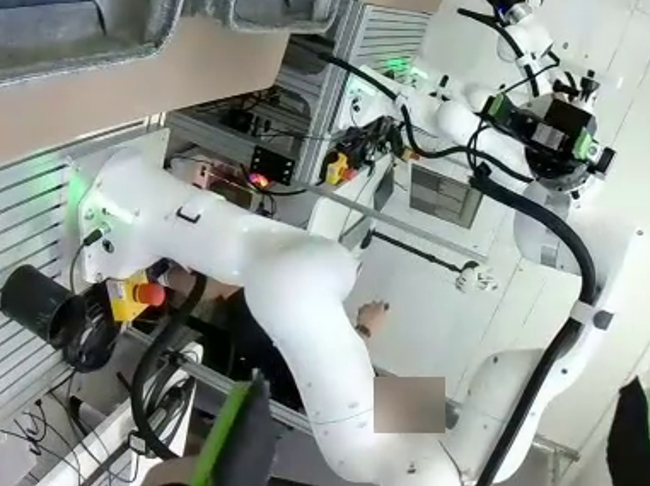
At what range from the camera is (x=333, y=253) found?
860mm

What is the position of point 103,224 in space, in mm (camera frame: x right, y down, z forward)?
(-322, -27, 861)

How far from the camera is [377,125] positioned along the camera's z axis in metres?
2.250

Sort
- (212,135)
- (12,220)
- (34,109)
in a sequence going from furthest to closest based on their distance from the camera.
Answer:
(212,135), (12,220), (34,109)

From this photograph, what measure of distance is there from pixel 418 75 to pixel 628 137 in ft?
4.517

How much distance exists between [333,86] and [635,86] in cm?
198.6

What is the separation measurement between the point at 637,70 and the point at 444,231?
4.544ft

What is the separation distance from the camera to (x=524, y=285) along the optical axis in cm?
347.4

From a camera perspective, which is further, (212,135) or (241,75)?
(212,135)

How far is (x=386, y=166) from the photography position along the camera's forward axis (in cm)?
266.3

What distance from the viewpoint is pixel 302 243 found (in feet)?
2.777

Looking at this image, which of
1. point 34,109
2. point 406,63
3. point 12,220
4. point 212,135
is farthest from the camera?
point 406,63

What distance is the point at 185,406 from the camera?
47.45 inches

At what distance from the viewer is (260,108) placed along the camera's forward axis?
2519mm

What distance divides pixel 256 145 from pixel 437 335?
7.257 feet

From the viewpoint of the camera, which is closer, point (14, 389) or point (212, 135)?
point (14, 389)

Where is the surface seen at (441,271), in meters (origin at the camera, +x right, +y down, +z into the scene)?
(0.686, 0.173, 3.638)

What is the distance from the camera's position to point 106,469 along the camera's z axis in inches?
40.35

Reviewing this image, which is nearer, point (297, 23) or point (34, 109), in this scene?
point (34, 109)

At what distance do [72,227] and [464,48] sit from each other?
8.732 feet

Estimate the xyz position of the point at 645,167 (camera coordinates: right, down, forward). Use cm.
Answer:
(172.6, -41.4, 303.3)

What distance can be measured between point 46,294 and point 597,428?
366.6 cm

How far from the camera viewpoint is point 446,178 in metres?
2.730
